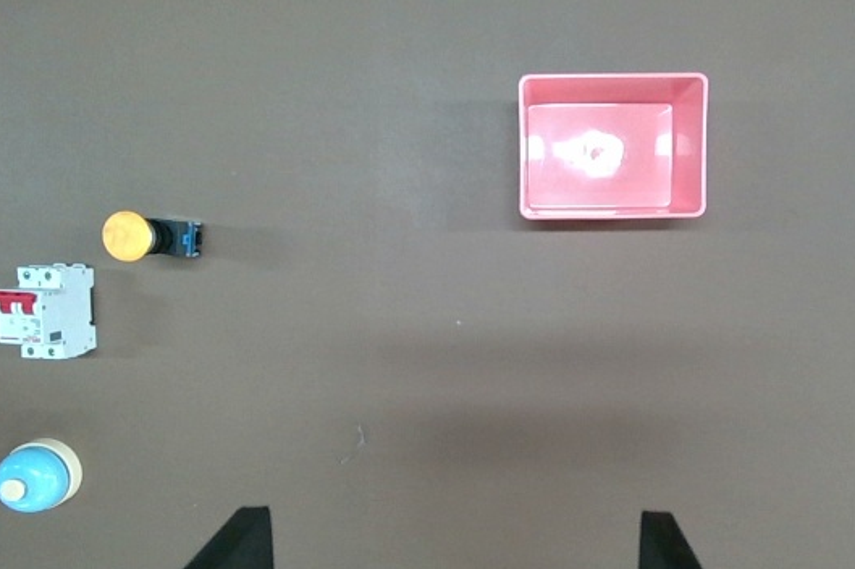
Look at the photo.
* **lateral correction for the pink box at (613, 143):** right
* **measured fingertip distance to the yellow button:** 43.1 centimetres
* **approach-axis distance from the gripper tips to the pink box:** 40.1 centimetres
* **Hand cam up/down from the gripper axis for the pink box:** up
